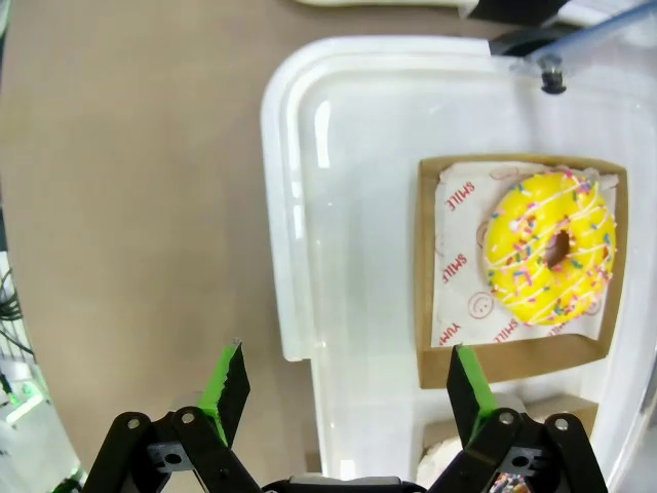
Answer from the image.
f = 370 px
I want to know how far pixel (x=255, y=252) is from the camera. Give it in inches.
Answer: 9.0 inches
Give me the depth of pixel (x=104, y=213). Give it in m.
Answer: 0.225 meters
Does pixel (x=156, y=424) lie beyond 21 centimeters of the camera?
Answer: no
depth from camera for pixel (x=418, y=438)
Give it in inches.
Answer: 9.9 inches
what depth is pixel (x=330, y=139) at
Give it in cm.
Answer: 20.7 centimeters
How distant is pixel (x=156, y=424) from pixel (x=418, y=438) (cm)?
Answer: 21.5 centimeters
